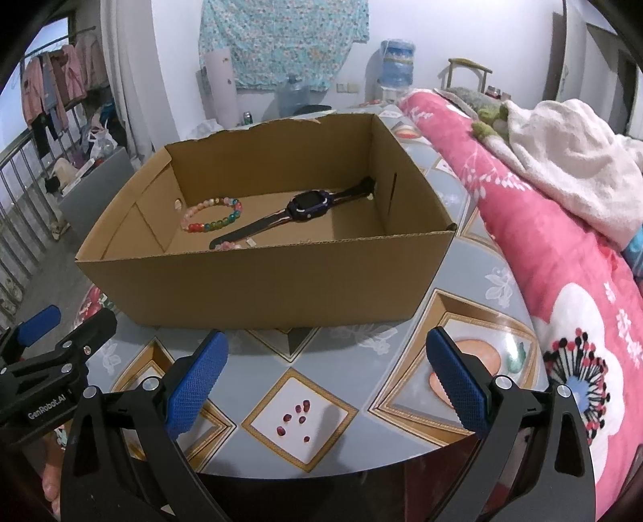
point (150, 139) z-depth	1.314 m
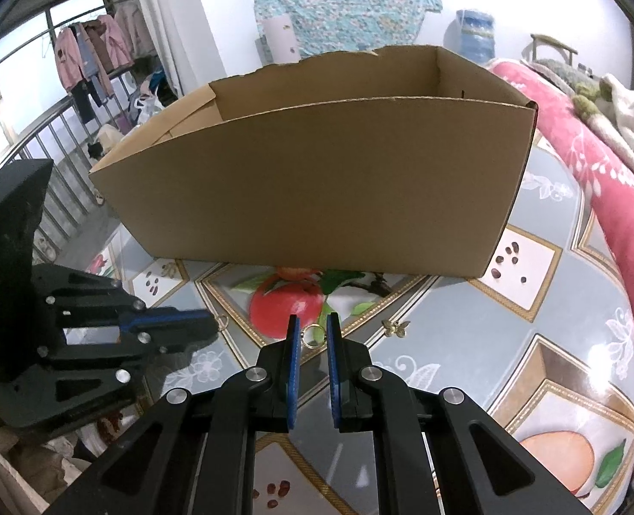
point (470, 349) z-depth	0.121 m
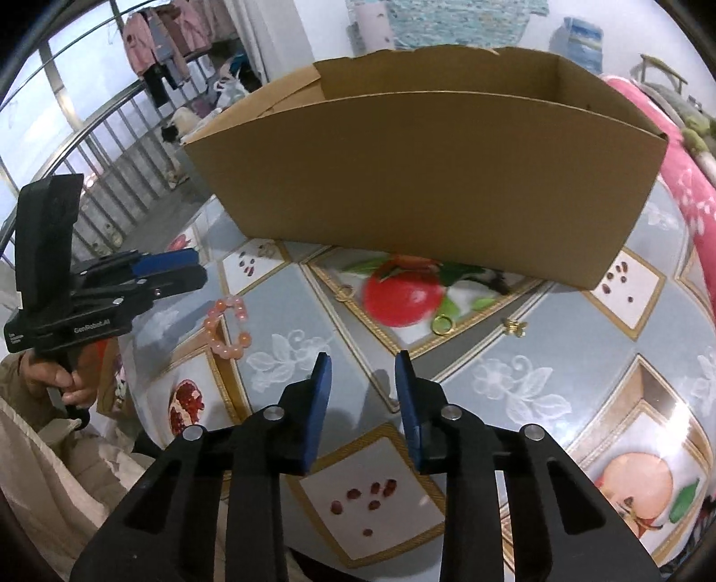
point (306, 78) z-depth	0.251 m
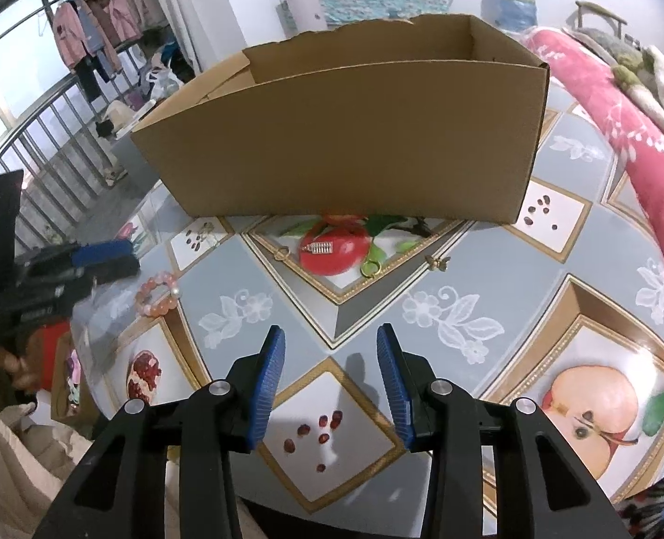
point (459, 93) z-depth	0.106 m
